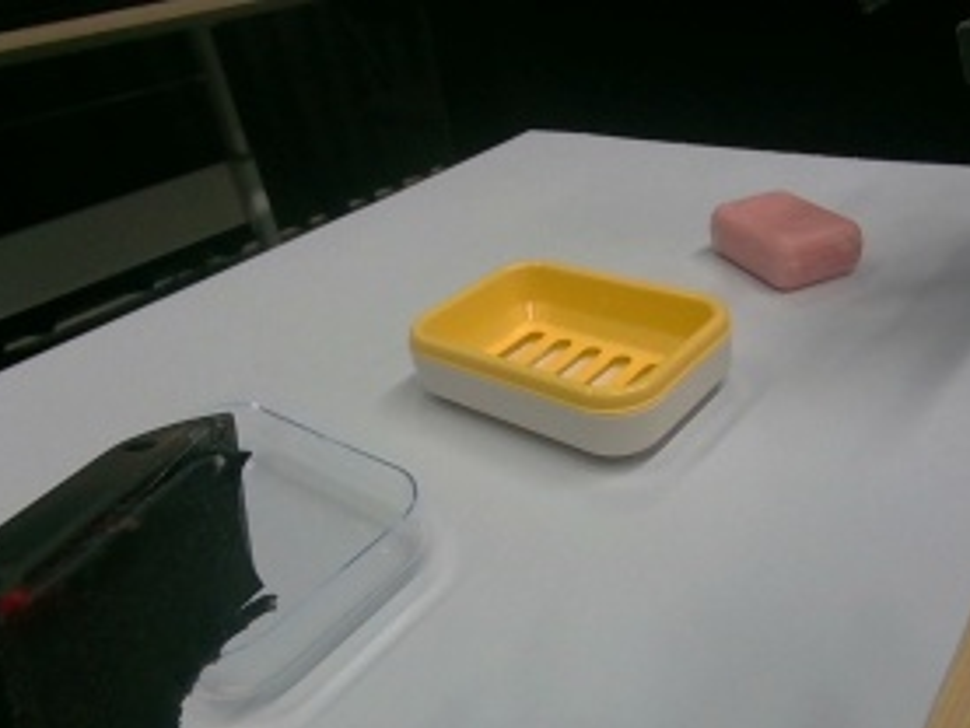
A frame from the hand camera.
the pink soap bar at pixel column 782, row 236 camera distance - 404 mm.
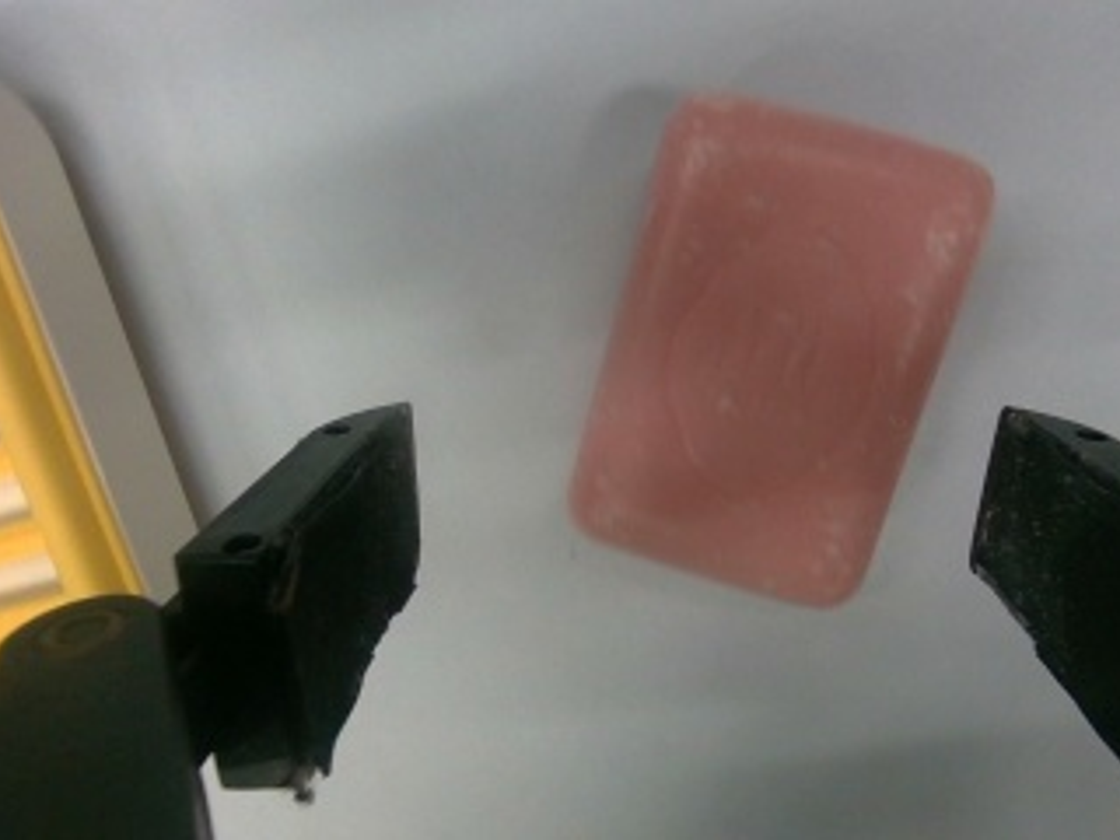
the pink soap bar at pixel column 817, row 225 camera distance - 115 mm.
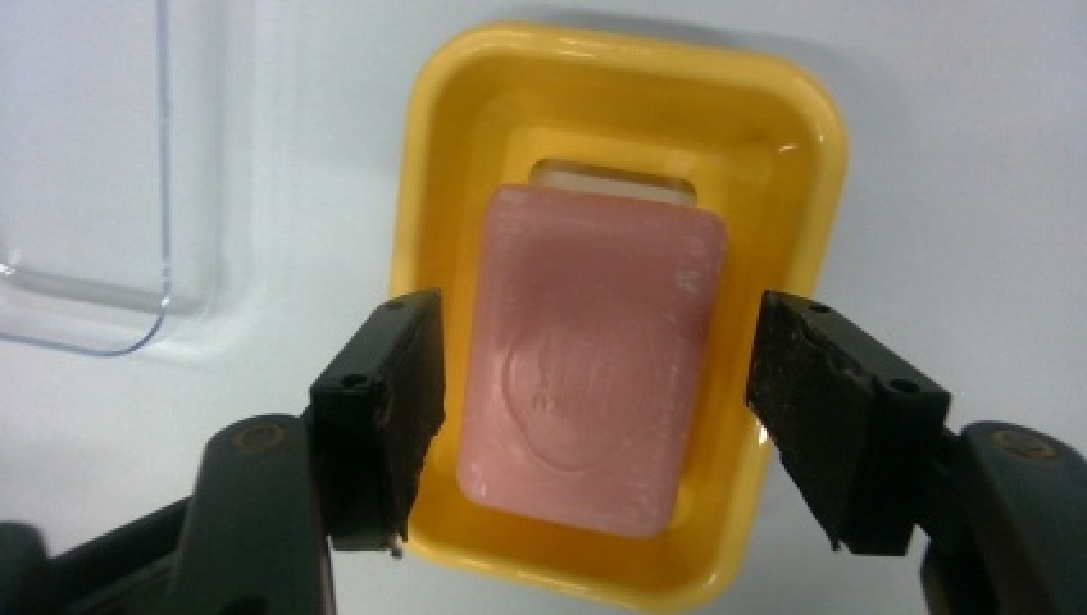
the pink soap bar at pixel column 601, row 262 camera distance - 111 mm.
